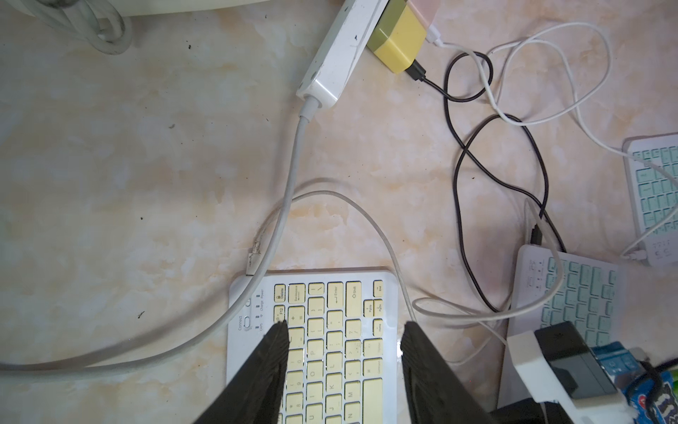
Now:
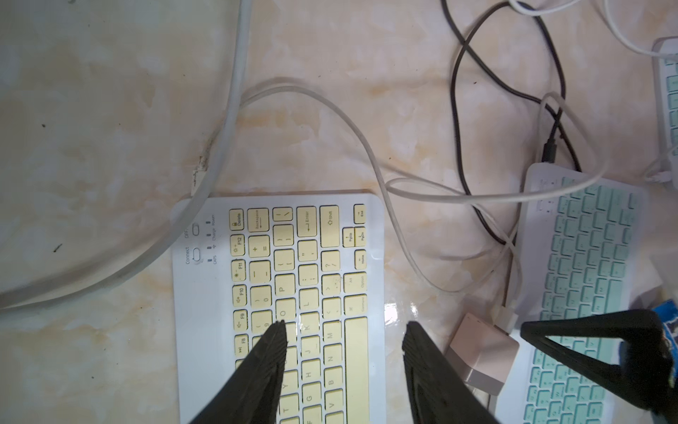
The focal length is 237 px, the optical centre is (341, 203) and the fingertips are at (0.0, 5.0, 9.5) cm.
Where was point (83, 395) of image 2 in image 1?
out of view
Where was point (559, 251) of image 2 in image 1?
[548, 321]
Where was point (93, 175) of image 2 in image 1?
[173, 256]
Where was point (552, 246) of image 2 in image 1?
[542, 317]
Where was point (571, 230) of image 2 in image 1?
[558, 303]
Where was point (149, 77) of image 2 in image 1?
[221, 181]
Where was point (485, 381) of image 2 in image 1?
out of view
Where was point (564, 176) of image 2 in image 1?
[550, 256]
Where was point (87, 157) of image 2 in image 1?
[169, 242]
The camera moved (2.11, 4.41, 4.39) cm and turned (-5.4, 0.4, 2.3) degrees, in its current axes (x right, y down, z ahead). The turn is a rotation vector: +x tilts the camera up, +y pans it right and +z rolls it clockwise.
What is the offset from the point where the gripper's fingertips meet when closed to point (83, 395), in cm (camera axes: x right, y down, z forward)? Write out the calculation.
Same point in image 1: out of view, so can't triangulate
Estimated depth ≈ 15.2 cm
Right of the camera ≈ -16.6 cm
Down from the camera ≈ 11.6 cm
From the fingertips = (right, down, depth) - fingertips = (-16.6, 11.6, 15.2) - (0.0, 5.0, 9.5) = (-16.6, 6.6, 5.7) cm
Would the fingertips close on that exact spot? no
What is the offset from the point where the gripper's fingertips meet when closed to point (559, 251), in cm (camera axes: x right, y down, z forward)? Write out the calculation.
Same point in image 1: (548, 321)
Lens distortion: small, but non-square pixels can throw off triangulation
Estimated depth ≈ 22.2 cm
Right of the camera ≈ 20.4 cm
Down from the camera ≈ 4.2 cm
From the fingertips = (right, down, depth) - fingertips = (20.4, 4.2, 22.2) - (0.0, 5.0, 9.5) = (20.4, -0.8, 12.7) cm
Would the fingertips close on that exact spot? no
